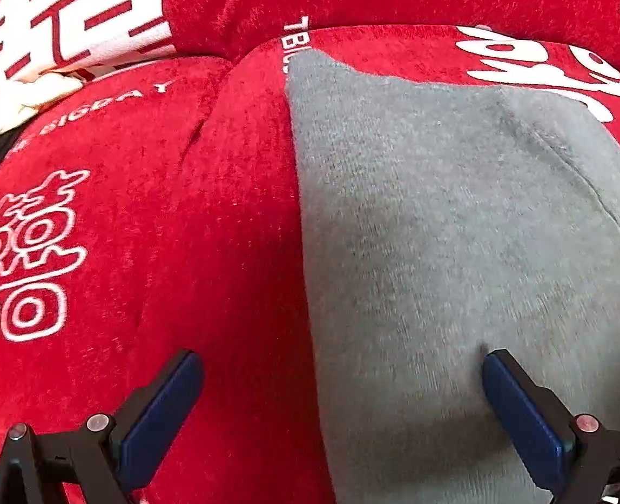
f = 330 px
Question: What is the depth value of the grey garment at pixel (x=473, y=254)? Give it in inches. Tell me briefly.
Answer: Roughly 4.6in.

Question: Could you estimate how far the red sofa cover at pixel (x=165, y=233) is from the camera? Give it in inches. Tell me briefly.
Answer: The depth is 9.0in.

Question: Next: pixel (x=137, y=215) or pixel (x=570, y=326), which is closer to the camera? Tell me briefly.
Answer: It looks like pixel (x=570, y=326) is nearer.

Question: How far does pixel (x=512, y=65) lie from the point of view of this shot? Give it in inches. Tell me briefly.
Answer: Depth: 11.2in.

